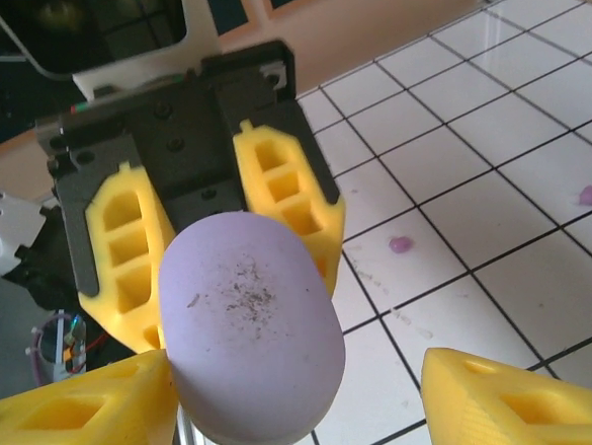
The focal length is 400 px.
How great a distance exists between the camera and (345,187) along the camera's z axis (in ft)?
1.671

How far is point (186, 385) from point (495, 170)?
0.461 meters

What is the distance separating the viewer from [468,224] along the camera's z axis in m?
0.426

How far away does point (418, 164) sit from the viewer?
497 mm

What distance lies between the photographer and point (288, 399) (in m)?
0.083

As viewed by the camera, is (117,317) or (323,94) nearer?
(117,317)

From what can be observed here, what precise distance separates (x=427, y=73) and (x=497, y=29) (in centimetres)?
13.6

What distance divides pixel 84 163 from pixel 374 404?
1.022 ft

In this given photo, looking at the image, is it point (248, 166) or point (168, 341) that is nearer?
point (168, 341)

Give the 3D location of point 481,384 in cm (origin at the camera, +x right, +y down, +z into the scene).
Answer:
(3.3, 2.9, 7.1)

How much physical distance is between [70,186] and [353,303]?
0.330 metres

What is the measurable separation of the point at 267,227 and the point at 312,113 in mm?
546

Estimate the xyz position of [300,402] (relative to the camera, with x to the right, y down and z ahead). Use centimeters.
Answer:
(0.1, 3.8, 8.3)

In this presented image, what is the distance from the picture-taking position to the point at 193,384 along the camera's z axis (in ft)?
0.272

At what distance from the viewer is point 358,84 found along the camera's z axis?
0.634 meters

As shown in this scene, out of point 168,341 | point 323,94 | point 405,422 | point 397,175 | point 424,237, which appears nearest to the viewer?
point 168,341

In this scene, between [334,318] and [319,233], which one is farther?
[319,233]

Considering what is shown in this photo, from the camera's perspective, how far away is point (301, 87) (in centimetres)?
67.7

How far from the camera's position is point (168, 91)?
139 millimetres

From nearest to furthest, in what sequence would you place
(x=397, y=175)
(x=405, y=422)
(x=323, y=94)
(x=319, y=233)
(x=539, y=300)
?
(x=319, y=233) → (x=405, y=422) → (x=539, y=300) → (x=397, y=175) → (x=323, y=94)

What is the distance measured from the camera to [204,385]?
0.083 metres

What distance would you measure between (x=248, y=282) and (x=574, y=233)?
405 millimetres

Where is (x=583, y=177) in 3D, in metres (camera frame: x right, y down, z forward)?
(0.303, -0.047, 0.420)
